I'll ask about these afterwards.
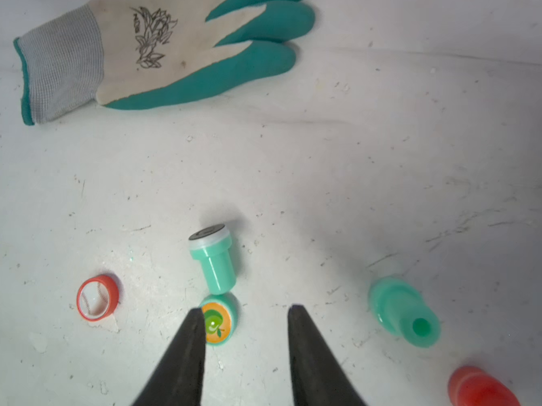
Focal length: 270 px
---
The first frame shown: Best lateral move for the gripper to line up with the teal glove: left.
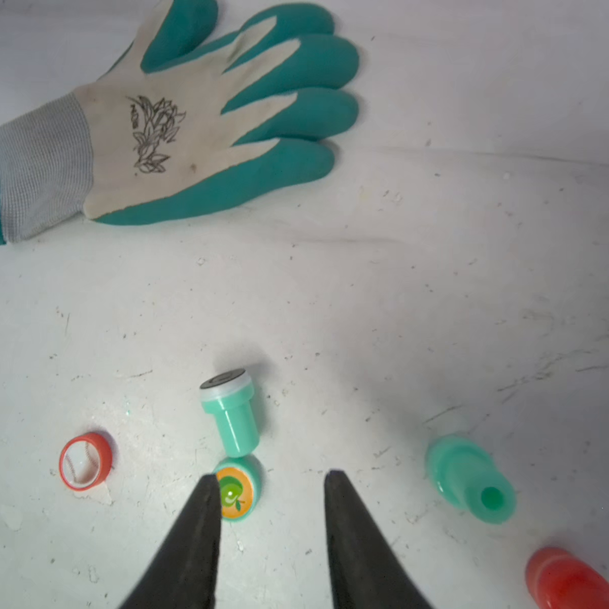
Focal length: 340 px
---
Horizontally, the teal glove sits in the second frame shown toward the left.
